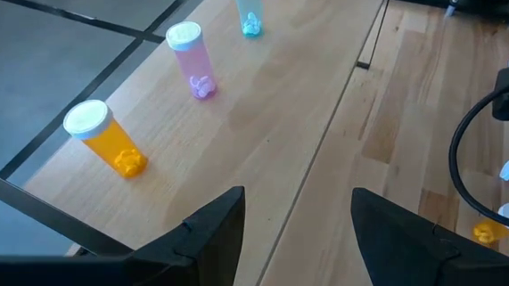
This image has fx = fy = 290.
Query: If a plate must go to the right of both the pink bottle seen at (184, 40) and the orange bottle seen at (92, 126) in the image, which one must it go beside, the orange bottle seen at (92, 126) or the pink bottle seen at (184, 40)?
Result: the pink bottle
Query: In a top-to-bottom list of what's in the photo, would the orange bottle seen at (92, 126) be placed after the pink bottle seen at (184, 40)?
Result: yes
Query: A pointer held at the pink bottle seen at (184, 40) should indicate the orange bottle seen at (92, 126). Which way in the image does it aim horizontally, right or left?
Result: left
